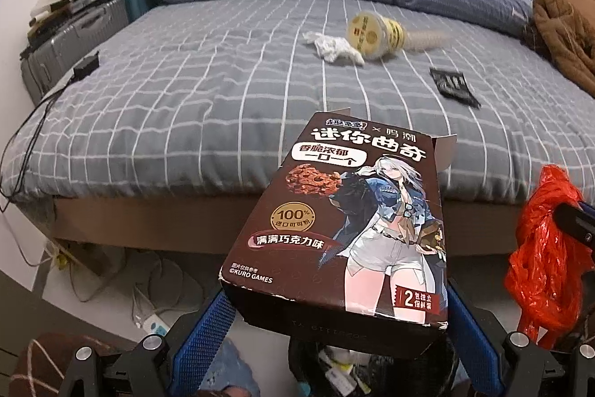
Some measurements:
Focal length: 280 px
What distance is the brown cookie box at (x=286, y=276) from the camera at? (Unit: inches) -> 3.9 in
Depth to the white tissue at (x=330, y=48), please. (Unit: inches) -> 14.7 in
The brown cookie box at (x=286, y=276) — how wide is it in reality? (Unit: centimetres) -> 8.8 cm
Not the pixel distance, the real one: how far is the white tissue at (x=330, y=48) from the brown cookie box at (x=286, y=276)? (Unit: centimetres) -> 39.3 cm
